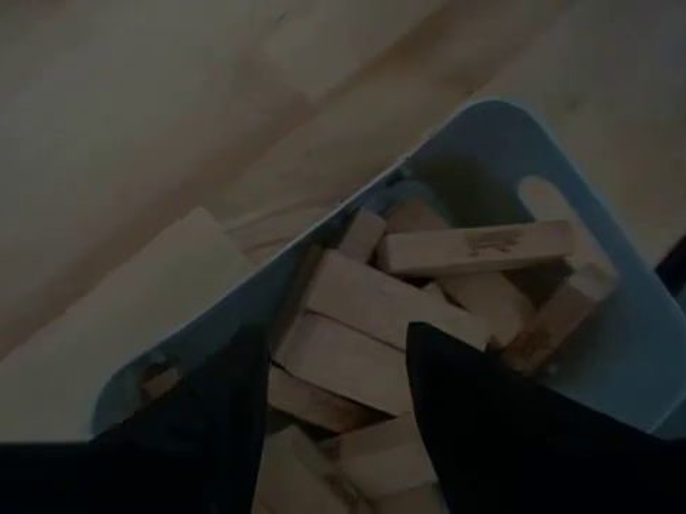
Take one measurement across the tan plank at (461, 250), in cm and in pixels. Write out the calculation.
Real span: about 8.0 cm
Edge pixels: (379, 258), (572, 241)
Span in pixels = sqrt((572 - 379)^2 + (258 - 241)^2) = 194 px
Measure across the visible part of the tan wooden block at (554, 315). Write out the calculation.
Real span: about 1.6 cm
Edge pixels: (543, 304), (571, 331)
Span in pixels = sqrt((571 - 543)^2 + (331 - 304)^2) = 39 px
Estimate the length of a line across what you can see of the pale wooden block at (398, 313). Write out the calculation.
Real span: about 2.4 cm
Edge pixels: (386, 341), (411, 285)
Span in pixels = sqrt((411 - 386)^2 + (341 - 285)^2) = 61 px
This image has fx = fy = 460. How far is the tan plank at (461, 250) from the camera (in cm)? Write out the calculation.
Distance from the camera = focal length * real span / span in pixels = 460 * 8.0 / 194 = 19.0 cm
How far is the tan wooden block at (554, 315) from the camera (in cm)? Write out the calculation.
Distance from the camera = focal length * real span / span in pixels = 460 * 1.6 / 39 = 18.9 cm
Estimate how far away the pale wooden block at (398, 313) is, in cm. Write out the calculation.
Distance from the camera = focal length * real span / span in pixels = 460 * 2.4 / 61 = 18.1 cm
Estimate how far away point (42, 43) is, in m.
0.223
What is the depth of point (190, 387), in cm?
6.9
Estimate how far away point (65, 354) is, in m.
0.213
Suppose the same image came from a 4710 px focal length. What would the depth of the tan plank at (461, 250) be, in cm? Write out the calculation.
Distance from the camera = focal length * real span / span in pixels = 4710 * 8.0 / 194 = 194.2 cm
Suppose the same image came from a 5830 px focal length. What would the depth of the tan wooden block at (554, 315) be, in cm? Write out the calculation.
Distance from the camera = focal length * real span / span in pixels = 5830 * 1.6 / 39 = 239.2 cm
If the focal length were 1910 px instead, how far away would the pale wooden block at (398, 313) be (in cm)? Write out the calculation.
Distance from the camera = focal length * real span / span in pixels = 1910 * 2.4 / 61 = 75.1 cm
